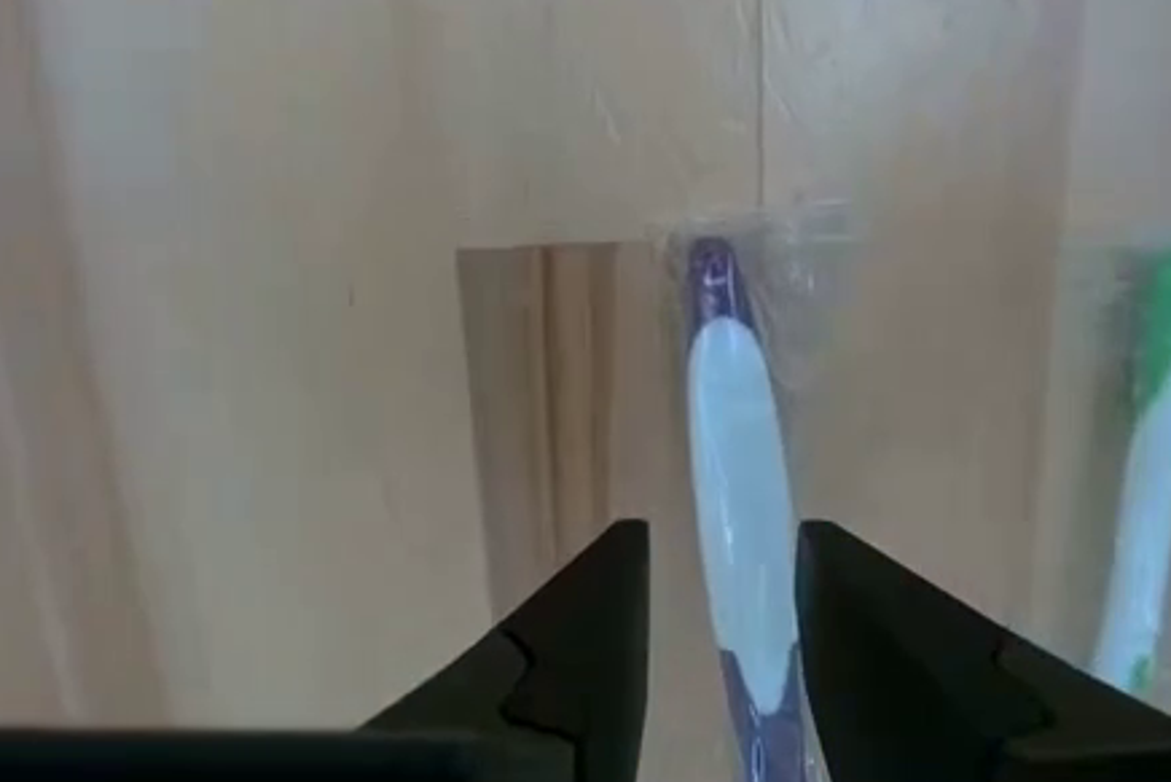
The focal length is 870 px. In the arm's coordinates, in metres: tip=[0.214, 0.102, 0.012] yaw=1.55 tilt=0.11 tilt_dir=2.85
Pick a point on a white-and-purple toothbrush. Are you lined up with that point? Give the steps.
White-and-purple toothbrush: pixel (718, 380)
Where the gripper would land: (711, 502)
Gap right in the image ≈ 0.001 m
Gap up in the image ≈ 0.018 m
Image right, in the arm's axes = (cos(yaw), sin(yaw)) = (cos(1.55), sin(1.55)) = (0.021, 1.000)
Image up, in the arm's axes = (-sin(yaw), cos(yaw)) = (-1.000, 0.021)
Move = gap right × image right + gap up × image up = 0.001 × (0.021, 1.000) + 0.018 × (-1.000, 0.021) = (-0.018, 0.001) m
Goal = tip + move = (0.214, 0.102) + (-0.018, 0.001) = (0.196, 0.103) m
Distance to move = √((-0.018)² + 0.001²) = 0.018 m
Lined up (within 0.02 m)? 0.018 < 0.02, so yes
